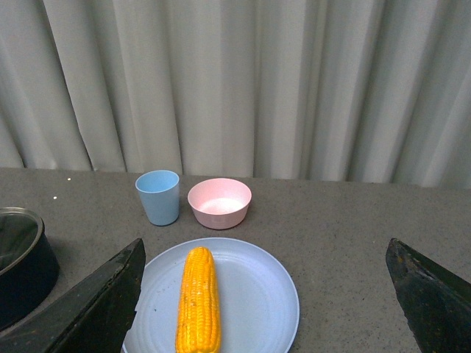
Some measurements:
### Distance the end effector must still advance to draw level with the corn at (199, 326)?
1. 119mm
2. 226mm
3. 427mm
1. 119mm

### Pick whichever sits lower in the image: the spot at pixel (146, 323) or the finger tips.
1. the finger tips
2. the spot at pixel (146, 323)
2. the spot at pixel (146, 323)

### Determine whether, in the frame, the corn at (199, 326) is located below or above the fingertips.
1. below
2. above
1. below

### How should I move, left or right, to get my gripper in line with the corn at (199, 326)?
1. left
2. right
1. left

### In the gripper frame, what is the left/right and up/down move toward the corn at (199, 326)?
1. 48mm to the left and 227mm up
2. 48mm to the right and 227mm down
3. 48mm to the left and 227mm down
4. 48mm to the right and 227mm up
3. 48mm to the left and 227mm down

